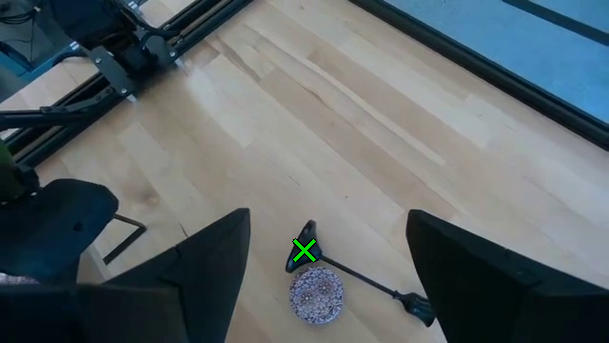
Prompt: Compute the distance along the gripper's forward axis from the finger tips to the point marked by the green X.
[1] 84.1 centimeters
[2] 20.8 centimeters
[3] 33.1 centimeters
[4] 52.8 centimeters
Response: [2] 20.8 centimeters

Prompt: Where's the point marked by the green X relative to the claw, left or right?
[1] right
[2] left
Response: [2] left

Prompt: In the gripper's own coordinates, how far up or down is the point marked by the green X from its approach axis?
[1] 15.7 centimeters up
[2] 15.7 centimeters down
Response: [2] 15.7 centimeters down

